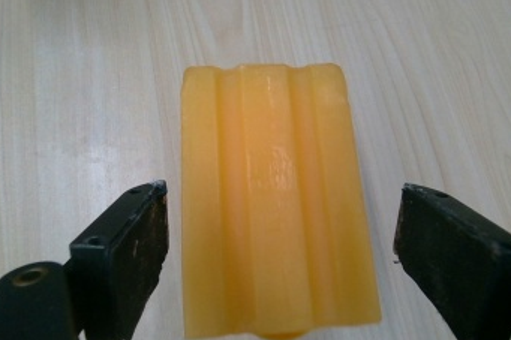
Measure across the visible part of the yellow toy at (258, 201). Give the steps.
Actual span ≈ 7.0 cm
Opposite edges: (182, 204), (363, 199)
Apparent span = √((363 − 182)² + (204 − 199)²) = 181 px
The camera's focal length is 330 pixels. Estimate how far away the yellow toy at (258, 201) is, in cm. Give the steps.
Distance = focal length × actual span / apparent span = 330 × 7.0 / 181 = 12.8 cm
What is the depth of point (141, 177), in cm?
21.4
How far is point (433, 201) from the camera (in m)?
0.082
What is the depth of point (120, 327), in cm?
6.9
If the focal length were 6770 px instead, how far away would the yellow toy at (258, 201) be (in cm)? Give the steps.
Distance = focal length × actual span / apparent span = 6770 × 7.0 / 181 = 261.8 cm
